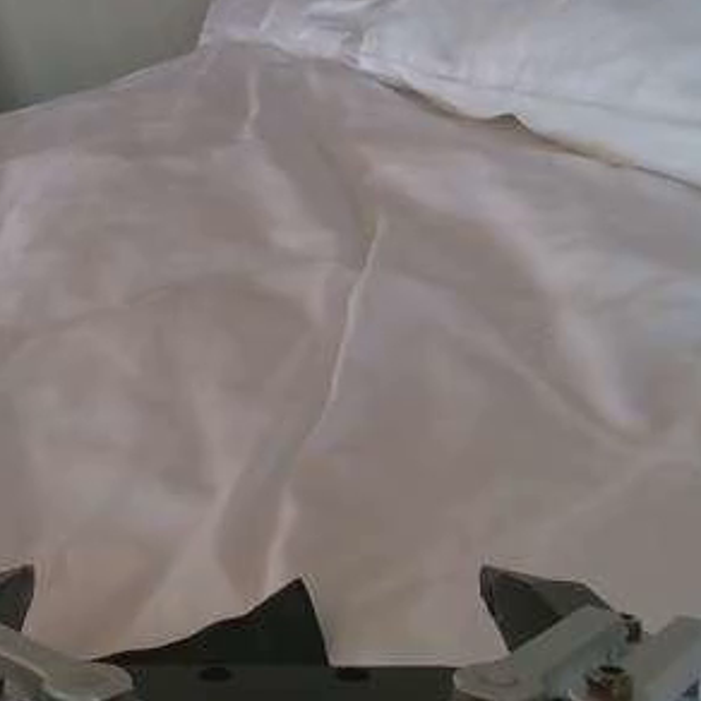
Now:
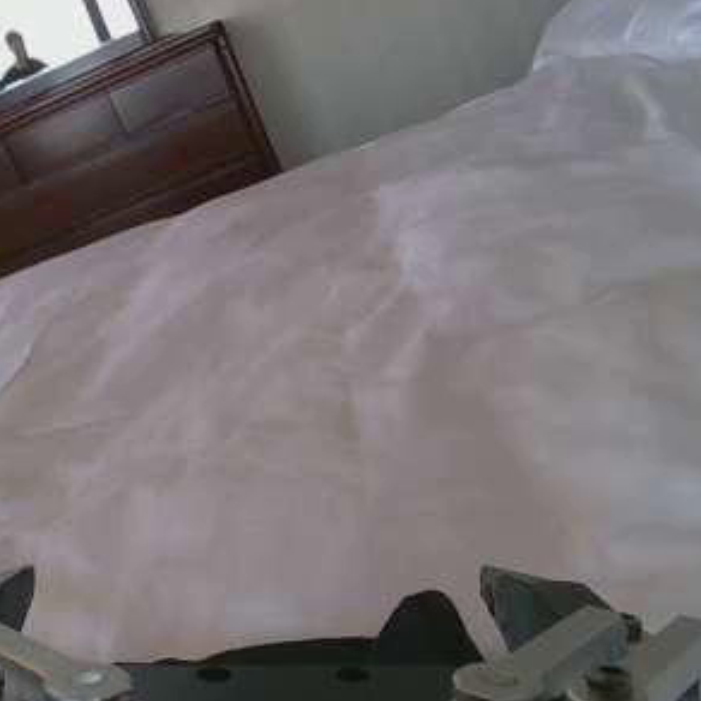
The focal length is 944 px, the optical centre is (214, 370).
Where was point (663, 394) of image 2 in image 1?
[153, 403]
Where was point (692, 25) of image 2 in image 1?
[310, 25]
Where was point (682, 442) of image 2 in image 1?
[151, 452]
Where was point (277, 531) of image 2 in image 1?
out of view
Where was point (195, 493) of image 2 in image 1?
out of view
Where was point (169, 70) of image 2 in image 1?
out of view
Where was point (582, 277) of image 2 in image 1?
[132, 277]
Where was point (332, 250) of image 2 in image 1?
out of view
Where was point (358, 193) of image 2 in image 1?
out of view
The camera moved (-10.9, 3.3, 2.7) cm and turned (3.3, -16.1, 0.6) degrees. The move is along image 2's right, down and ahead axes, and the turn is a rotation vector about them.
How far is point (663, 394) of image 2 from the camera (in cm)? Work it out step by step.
Match in image 1: (153, 403)
Lens distortion: small
Corrected for the turn = (153, 403) rotated by (-3.3, 16.1, -0.6) degrees = (423, 459)
Shift in x = 423 - 663 = -240 px
Pixels from centre = 423 - 214 = 209 px
Depth = (focal length × move right - pixels from centre × move ahead) / shift = (944 × (-10.9) - 209 × 2.7) / (-240) = (-10289.6 - 564.3) / (-240) = -10853.9 / (-240) = 45.2 cm
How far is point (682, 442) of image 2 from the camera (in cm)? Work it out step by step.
Match in image 1: (151, 452)
Lens distortion: small
Corrected for the turn = (151, 452) rotated by (-3.3, 16.1, -0.6) degrees = (421, 509)
Shift in x = 421 - 682 = -261 px
Pixels from centre = 421 - 214 = 207 px
Depth = (focal length × move right - pixels from centre × move ahead) / shift = (944 × (-10.9) - 207 × 2.7) / (-261) = (-10289.6 - 558.9) / (-261) = -10848.5 / (-261) = 41.6 cm
